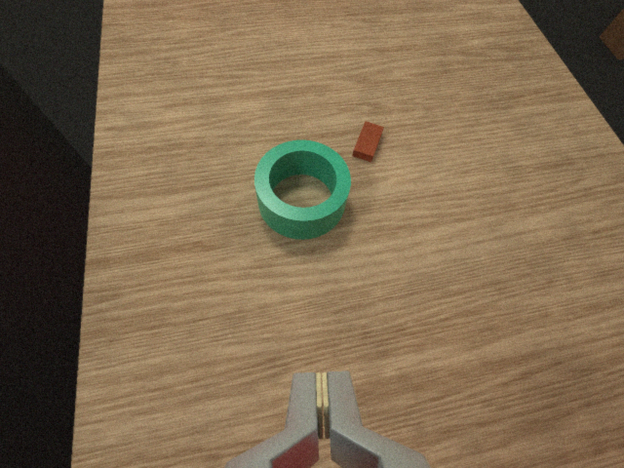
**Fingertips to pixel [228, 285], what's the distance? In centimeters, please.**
24.9 centimeters

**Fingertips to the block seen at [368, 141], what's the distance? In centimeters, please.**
36.8 centimeters

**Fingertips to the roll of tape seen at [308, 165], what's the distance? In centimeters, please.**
31.6 centimeters

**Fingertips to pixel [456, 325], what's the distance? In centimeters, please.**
27.3 centimeters

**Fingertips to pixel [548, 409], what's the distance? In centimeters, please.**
31.9 centimeters

